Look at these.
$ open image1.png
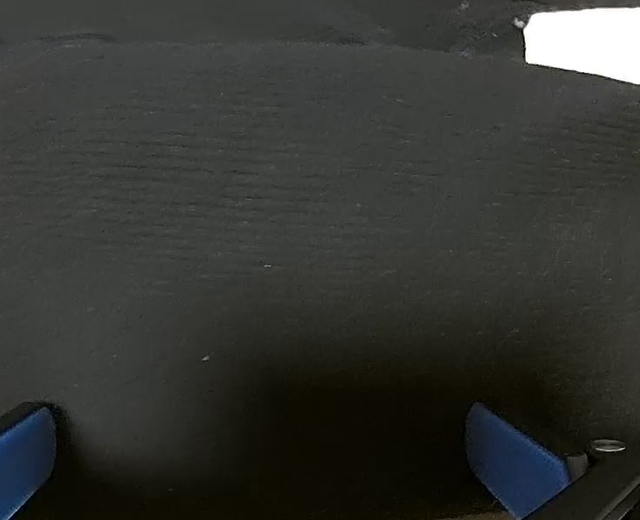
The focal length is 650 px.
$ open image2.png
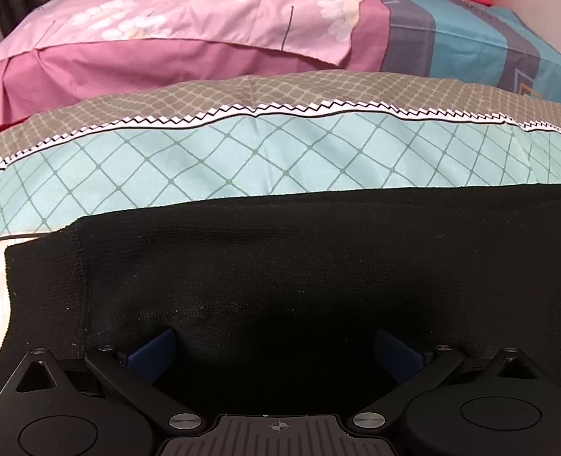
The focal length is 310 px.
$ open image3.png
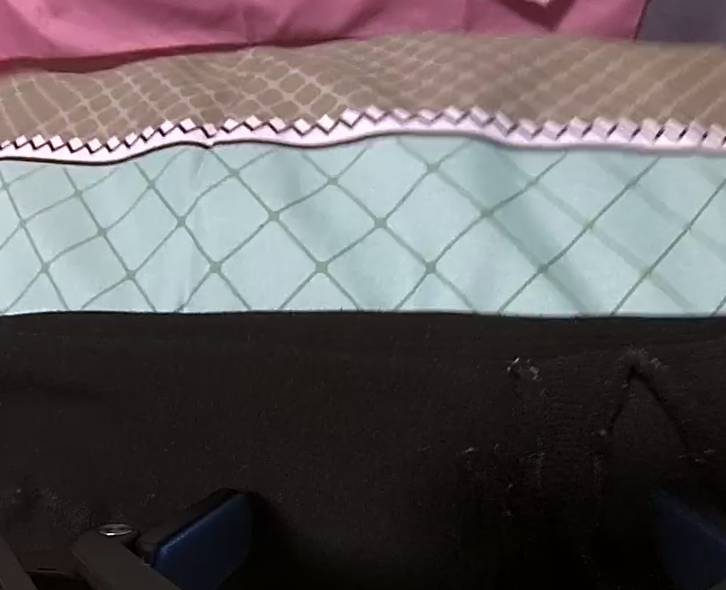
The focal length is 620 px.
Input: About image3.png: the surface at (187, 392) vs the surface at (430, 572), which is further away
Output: surface at (187, 392)
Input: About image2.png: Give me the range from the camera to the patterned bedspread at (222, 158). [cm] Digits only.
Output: 19
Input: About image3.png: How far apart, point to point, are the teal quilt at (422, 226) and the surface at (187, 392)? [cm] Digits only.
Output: 9
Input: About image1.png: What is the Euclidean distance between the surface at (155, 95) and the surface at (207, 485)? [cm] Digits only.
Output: 9
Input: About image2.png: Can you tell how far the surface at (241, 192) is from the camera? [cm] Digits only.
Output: 18
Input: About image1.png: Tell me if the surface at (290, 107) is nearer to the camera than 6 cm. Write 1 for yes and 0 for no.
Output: 0
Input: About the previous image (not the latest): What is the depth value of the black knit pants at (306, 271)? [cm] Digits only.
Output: 15
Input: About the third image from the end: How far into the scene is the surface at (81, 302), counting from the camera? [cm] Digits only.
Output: 13
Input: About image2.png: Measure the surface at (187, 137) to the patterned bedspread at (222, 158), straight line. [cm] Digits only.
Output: 3
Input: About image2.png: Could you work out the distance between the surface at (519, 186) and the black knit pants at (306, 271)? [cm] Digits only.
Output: 19
